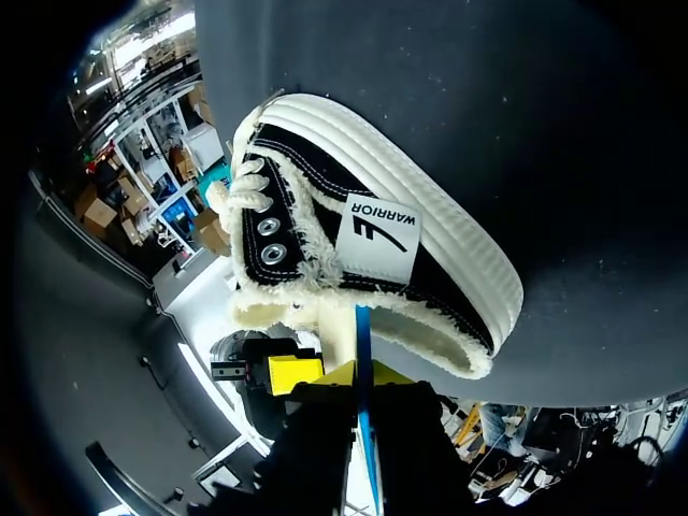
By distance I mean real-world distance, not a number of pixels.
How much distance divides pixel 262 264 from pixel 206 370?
357.1 centimetres

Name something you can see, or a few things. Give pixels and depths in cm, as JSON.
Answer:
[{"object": "shoe", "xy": [430, 270], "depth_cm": 9.2}]

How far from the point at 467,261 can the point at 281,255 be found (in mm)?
81

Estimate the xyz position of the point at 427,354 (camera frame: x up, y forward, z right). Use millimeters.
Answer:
(-50, 130, 42)

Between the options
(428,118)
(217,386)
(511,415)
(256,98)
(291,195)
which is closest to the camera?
(428,118)

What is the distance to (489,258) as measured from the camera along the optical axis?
95 millimetres

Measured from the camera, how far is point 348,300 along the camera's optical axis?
8.4 cm

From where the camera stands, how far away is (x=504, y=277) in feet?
0.31

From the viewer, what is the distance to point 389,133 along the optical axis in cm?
10.6

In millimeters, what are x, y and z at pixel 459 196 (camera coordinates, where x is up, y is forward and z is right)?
(40, 102, 51)

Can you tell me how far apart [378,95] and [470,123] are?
0.05m

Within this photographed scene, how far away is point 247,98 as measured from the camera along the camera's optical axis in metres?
0.18

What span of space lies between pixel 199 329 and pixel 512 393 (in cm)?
372.1

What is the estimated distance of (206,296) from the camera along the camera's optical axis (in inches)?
115.24

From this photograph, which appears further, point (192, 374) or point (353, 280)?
point (192, 374)

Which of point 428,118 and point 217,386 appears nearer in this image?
point 428,118

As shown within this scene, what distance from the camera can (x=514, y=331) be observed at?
127 mm

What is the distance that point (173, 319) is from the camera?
2.62 meters
